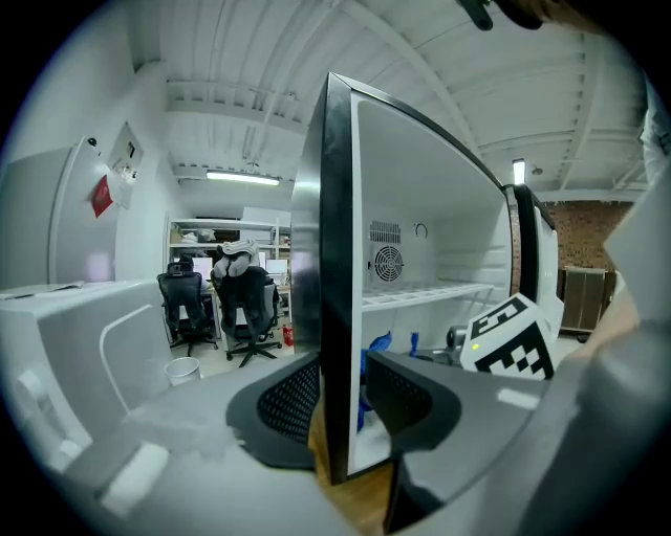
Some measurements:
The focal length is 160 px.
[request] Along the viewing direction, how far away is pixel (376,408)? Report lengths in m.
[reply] 0.080 m
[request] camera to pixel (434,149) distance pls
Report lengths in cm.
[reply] 15.3 cm
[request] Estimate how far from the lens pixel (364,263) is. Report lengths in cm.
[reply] 34.0 cm
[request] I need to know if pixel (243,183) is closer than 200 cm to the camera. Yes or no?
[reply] No
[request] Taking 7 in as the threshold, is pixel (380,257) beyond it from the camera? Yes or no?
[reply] Yes
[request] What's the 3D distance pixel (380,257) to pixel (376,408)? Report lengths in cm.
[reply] 29.7 cm
